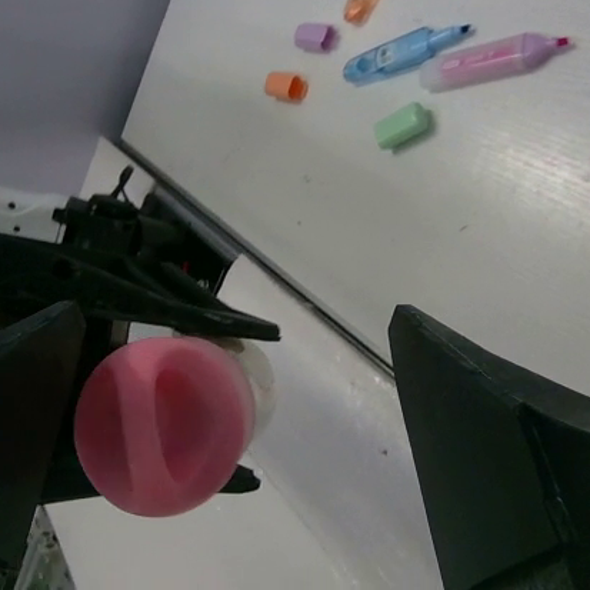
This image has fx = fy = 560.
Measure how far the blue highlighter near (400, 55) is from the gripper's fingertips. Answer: Something like 35 centimeters.
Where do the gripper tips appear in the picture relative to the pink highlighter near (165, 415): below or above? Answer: The gripper tips appear above the pink highlighter near (165, 415) in the picture.
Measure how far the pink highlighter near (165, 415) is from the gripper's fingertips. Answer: Something like 3 centimeters.
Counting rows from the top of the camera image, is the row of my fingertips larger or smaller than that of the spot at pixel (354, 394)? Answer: The row number is smaller for the fingertips.
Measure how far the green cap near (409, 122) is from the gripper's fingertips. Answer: Something like 31 centimeters.
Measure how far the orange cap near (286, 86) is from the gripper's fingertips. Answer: Something like 41 centimeters.
